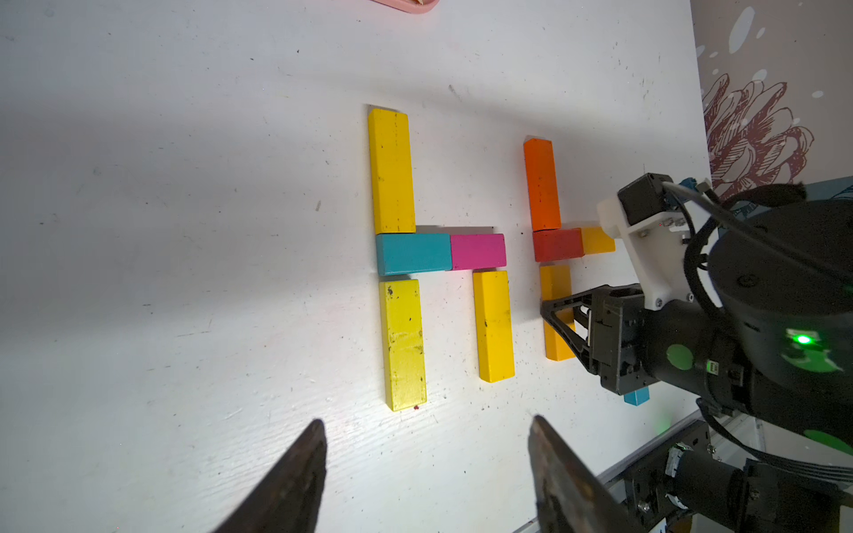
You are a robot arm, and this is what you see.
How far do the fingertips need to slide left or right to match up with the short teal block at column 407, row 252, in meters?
left: 0.013 m
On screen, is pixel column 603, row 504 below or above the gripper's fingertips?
below
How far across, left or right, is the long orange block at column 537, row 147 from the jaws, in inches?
right: 4.6 in
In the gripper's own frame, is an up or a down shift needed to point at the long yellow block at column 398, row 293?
down
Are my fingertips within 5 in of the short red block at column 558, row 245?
no
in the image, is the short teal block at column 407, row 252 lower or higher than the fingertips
higher
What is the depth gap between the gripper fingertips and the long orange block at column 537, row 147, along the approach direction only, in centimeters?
26.1 cm
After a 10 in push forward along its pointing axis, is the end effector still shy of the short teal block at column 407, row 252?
no
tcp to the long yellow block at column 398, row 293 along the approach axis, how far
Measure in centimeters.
12.6 cm
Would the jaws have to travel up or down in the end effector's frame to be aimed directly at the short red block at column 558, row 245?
down
